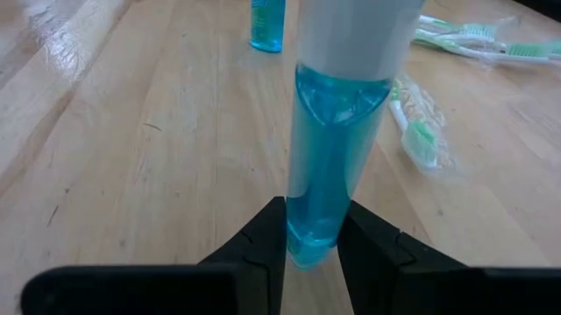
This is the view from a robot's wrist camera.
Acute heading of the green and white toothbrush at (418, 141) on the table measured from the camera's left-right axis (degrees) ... 90
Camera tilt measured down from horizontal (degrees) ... 46
